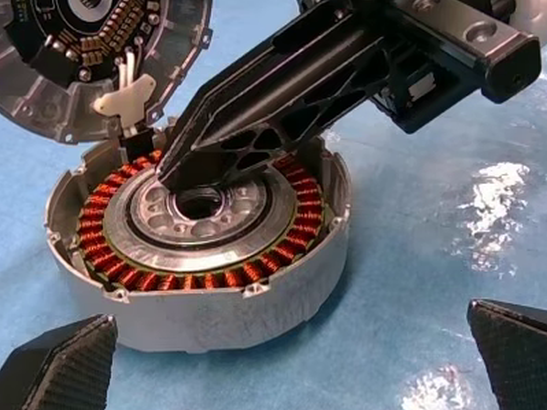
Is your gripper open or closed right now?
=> My gripper is open, with its two fingers spread wide apart at the lower corners of the view.
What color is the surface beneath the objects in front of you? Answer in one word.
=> Blue
Estimate the distance that separates the surface at (100,61) and the surface at (524,48). Round it.
=> roughly 0.12 m
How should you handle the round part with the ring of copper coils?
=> Grip it by its outer metal shell and avoid touching the copper windings or pulling on the attached wires.
How much distance lies between the housing at (202,243) and the surface at (394,198), point to point? Round it.
=> roughly 0.10 m
